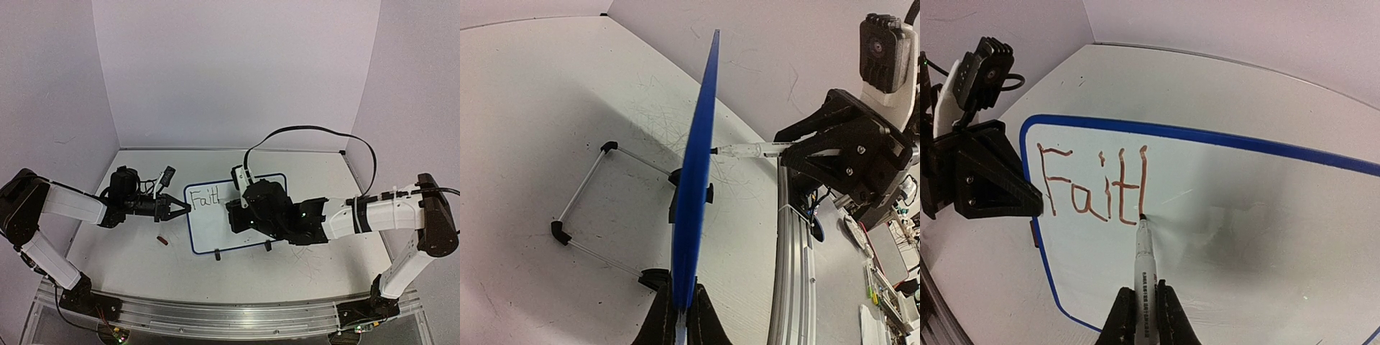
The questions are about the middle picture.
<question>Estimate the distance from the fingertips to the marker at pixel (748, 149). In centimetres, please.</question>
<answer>9.7 centimetres</answer>
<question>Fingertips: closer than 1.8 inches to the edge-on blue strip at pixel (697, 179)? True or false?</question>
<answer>false</answer>
